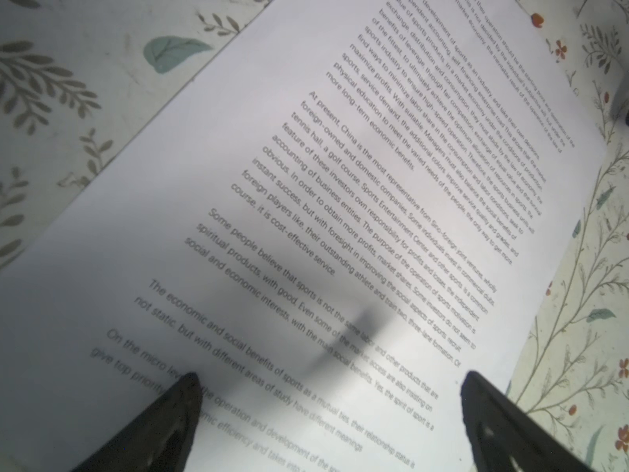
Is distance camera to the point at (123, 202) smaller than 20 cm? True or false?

True

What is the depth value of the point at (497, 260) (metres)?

I'd estimate 0.146 m.

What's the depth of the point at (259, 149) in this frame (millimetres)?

Estimated at 110 mm.

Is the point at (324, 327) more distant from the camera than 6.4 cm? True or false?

True

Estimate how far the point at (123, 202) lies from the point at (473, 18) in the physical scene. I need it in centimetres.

Close to 19.6 cm.

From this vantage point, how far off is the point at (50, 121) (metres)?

Looks like 0.091 m.

